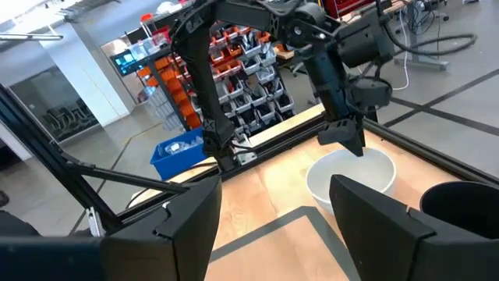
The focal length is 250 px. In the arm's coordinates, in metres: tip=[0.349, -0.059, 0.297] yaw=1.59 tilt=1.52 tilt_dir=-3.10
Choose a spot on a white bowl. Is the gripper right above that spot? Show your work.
White bowl: at (369, 168)
Where the gripper would land: below the image
Error right in the image: about 0.124 m
Error up in the image: about 0.316 m
Image right, in the arm's axes = (cos(yaw), sin(yaw)) = (cos(1.59), sin(1.59)) = (-0.019, 1.000)
Image up, in the arm's axes = (-sin(yaw), cos(yaw)) = (-1.000, -0.019)
Move = error right * image right + error up * image up = 0.124 * (-0.019, 1.000) + 0.316 * (-1.000, -0.019) = (-0.318, 0.118) m
New position = tip + move = (0.349, -0.059) + (-0.318, 0.118) = (0.031, 0.059) m
Length of the move = sqrt((-0.318)^2 + 0.118^2) = 0.339 m
Lined up (within 0.02 m)? 0.339 >= 0.02, so no
